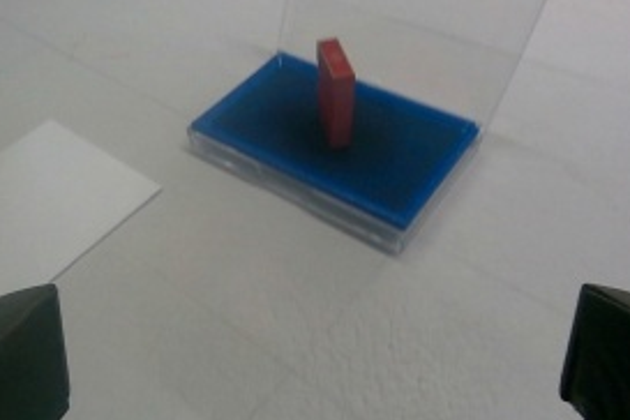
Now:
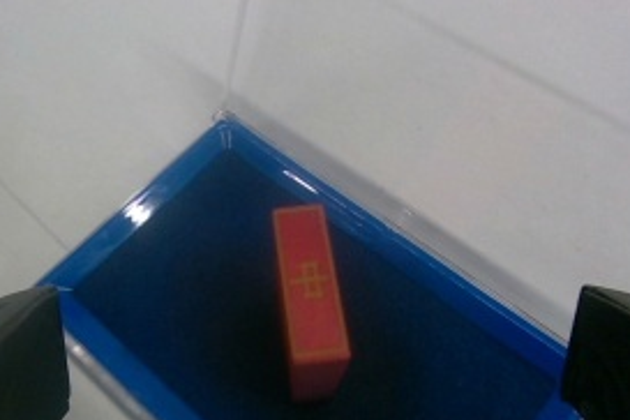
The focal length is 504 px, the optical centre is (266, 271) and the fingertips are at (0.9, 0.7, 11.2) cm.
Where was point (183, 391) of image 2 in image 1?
[273, 150]
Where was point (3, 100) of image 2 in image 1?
[147, 67]
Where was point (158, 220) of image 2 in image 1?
[249, 95]
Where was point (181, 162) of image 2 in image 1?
[257, 72]
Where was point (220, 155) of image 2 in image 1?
[276, 69]
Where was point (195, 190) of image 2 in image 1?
[266, 83]
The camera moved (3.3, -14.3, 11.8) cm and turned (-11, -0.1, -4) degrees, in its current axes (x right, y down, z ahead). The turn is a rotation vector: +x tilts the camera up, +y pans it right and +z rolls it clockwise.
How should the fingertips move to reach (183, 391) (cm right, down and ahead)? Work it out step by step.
Same point in image 1: (273, 150)
Lens distortion: small
Corrected for the turn = (273, 150) rotated by (11, 0.1, 4) degrees = (287, 42)
Disparity in y = 42 - 391 = -349 px
Pixels from centre = 42 - 271 = -229 px
Depth = (focal length * move down - pixels from centre * move ahead) / disparity = (504 * (-14.3) - (-229) * 11.8) / (-349) = (-7207.2 - (-2702.2)) / (-349) = -4505 / (-349) = 12.9 cm
Right of the camera = (x - centre x) * depth / focal length = (183 - 266) * 12.9 / 504 = -2.1 cm
Down from the camera = (y - centre y) * depth / focal length = (391 - 271) * 12.9 / 504 = 3.1 cm
Offset = (right, down, depth) - fingertips = (-2.1, 3.1, 12.9) - (0.9, 0.7, 11.2) = (-3.0, 2.4, 1.7) cm
Between the fingers? no
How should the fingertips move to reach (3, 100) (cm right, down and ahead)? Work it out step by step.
Same point in image 1: (147, 67)
Lens distortion: small
Corrected for the turn = (147, 67) rotated by (11, 0.1, 4) degrees = (155, -66)
Disparity in y = -66 - 100 = -166 px
Pixels from centre = -66 - 271 = -337 px
Depth = (focal length * move down - pixels from centre * move ahead) / disparity = (504 * (-14.3) - (-337) * 11.8) / (-166) = (-7207.2 - (-3976.6)) / (-166) = -3230.6 / (-166) = 19.5 cm
Right of the camera: about -10.3 cm
Down from the camera: about -6.7 cm
Offset = (right, down, depth) - fingertips = (-10.3, -6.7, 19.5) - (0.9, 0.7, 11.2) = (-11.2, -7.4, 8.3) cm
Between the fingers? no
